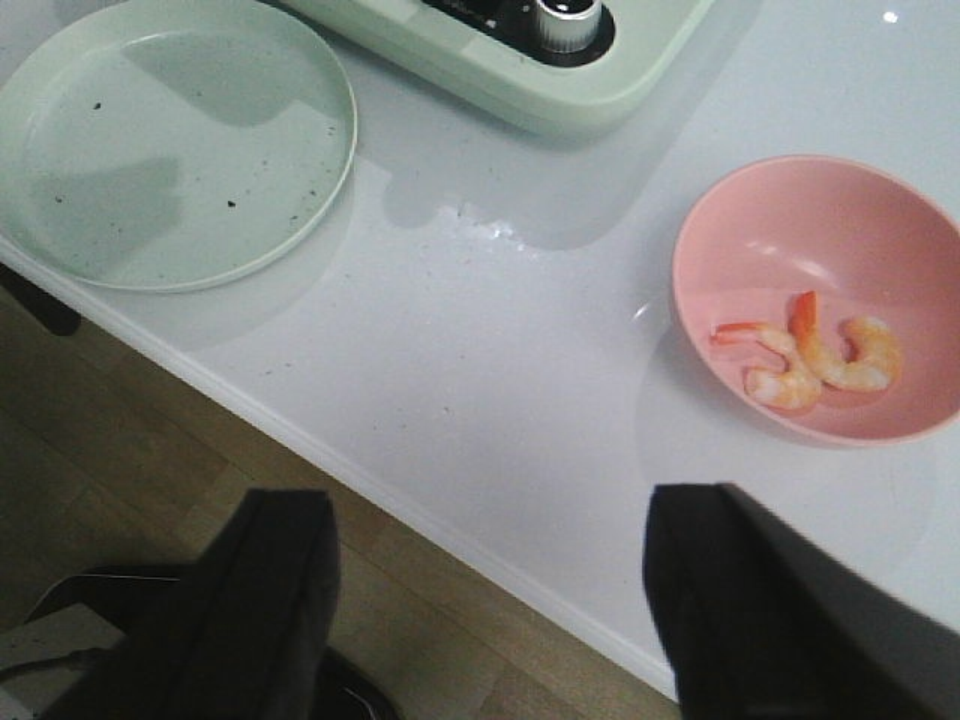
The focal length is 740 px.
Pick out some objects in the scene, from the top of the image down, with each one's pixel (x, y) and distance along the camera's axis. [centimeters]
1. light green appliance: [540, 66], 34.8 cm
2. light green plate: [146, 144], 38.9 cm
3. pink bowl: [770, 231], 35.4 cm
4. shrimp: [876, 362], 33.6 cm
5. shrimp: [795, 387], 33.4 cm

